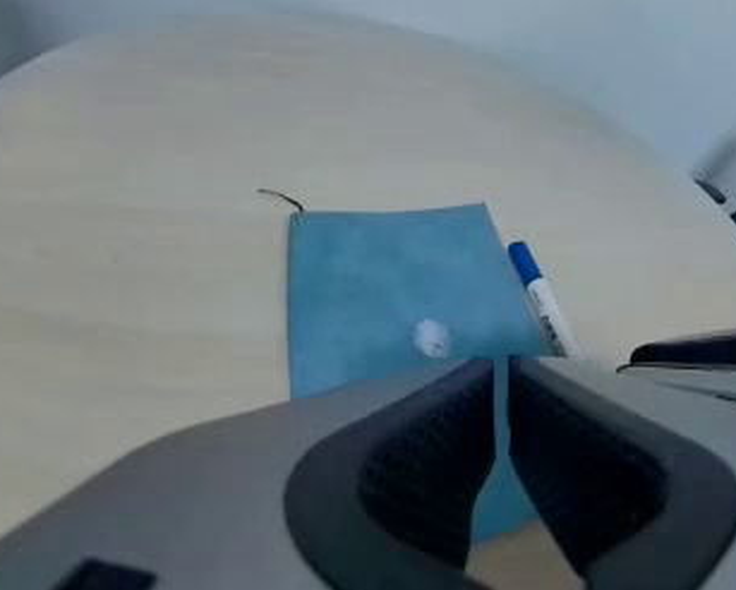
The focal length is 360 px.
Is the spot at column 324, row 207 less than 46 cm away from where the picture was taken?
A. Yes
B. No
A
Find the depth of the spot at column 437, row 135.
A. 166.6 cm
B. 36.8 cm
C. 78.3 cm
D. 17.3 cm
B
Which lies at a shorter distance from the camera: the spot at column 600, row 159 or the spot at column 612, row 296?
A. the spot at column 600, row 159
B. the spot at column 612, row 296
B
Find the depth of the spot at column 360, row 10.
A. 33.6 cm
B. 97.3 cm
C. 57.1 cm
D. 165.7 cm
C
